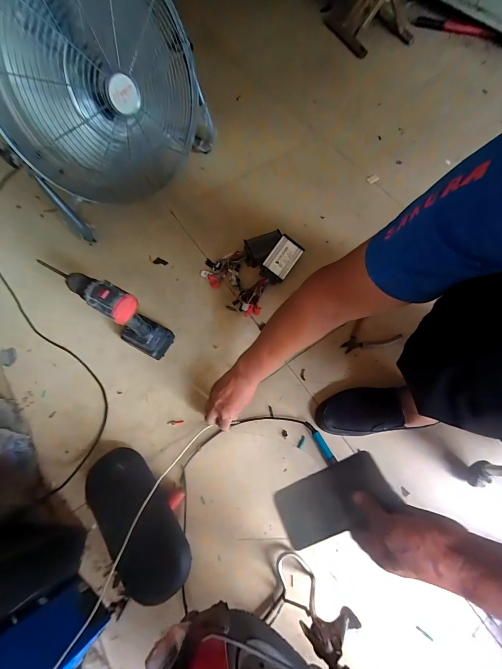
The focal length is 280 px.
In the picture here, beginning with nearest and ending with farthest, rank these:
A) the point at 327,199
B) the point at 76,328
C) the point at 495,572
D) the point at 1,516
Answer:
the point at 495,572 → the point at 1,516 → the point at 76,328 → the point at 327,199

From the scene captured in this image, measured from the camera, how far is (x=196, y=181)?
3.060 ft

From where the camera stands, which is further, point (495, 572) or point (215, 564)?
point (215, 564)

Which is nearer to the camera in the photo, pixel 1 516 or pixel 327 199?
pixel 1 516

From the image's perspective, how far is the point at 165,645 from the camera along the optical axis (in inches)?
11.46

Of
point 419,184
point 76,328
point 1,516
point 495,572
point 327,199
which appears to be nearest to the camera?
point 495,572

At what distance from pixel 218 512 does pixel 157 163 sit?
35.43 inches

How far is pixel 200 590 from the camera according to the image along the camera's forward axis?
1.786 feet

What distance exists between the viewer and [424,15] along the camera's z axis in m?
1.035

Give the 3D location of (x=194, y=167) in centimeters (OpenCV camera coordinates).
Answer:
(-17.9, -53.5, 90.4)

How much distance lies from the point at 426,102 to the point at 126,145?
104.4 centimetres

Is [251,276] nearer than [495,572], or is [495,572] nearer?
[495,572]

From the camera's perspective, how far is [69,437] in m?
0.644

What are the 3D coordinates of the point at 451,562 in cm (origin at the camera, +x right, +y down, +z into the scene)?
(20.4, 23.3, 28.8)

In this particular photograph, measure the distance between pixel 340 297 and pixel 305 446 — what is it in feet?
1.300

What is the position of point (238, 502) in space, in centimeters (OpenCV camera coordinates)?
(-2.6, 35.6, 59.8)

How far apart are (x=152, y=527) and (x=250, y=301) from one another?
53.6cm

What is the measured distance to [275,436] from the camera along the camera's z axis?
0.645 meters

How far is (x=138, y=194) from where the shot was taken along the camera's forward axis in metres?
0.830

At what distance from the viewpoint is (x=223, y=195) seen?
100.2cm

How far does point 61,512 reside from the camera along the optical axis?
1.977 feet

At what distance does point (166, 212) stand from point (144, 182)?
11.7 cm

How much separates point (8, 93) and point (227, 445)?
31.87 inches
